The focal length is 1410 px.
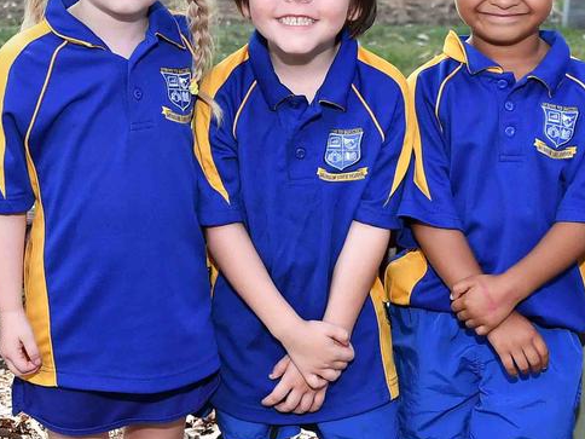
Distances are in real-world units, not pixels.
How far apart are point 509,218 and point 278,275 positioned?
19.5 inches

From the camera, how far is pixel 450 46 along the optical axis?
10.1 ft

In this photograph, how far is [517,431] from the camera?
3.00 meters

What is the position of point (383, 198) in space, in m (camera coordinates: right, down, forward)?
(0.19, -0.04, 2.93)

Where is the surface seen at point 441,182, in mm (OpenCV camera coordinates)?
(312, -78, 2982)

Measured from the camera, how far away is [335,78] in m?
2.94

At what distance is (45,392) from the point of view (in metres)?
2.95

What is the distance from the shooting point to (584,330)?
3.09m

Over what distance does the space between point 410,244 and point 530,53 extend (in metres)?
0.48

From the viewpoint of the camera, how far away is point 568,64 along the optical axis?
302cm

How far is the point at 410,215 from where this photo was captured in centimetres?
293

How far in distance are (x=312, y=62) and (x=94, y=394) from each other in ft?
2.74

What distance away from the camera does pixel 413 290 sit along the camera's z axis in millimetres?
3082

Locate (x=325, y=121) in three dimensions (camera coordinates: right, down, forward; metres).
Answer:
(0.07, -0.20, 2.94)

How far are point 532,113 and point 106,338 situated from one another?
1.00 meters

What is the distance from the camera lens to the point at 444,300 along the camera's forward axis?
120 inches

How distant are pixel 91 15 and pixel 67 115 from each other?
236 millimetres

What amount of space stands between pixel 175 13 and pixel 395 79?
52cm
